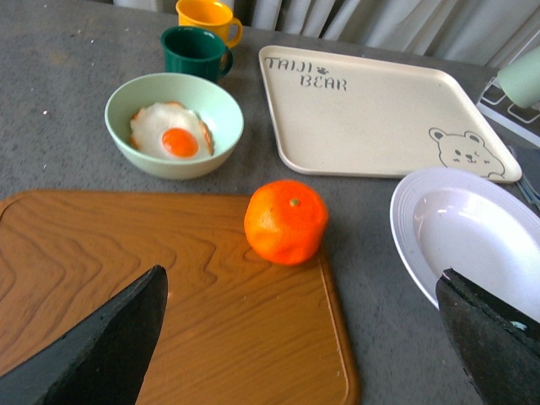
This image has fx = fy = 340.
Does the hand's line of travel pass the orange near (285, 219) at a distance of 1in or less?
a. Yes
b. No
b.
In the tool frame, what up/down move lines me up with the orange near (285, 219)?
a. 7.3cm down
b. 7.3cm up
a.
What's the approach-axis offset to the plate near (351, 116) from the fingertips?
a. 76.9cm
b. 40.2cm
b.
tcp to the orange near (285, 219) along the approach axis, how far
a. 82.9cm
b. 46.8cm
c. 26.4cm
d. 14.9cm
d.
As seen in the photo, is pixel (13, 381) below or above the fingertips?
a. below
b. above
a.
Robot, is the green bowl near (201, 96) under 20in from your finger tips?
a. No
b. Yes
b.
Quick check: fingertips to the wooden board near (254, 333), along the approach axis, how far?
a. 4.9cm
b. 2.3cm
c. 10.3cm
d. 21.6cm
c.
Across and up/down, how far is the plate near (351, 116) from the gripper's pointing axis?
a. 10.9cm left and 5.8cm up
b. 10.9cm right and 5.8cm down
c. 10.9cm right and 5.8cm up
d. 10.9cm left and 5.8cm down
b.
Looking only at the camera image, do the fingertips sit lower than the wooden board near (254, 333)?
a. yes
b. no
b.
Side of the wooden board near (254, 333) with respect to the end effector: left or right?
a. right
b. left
b.
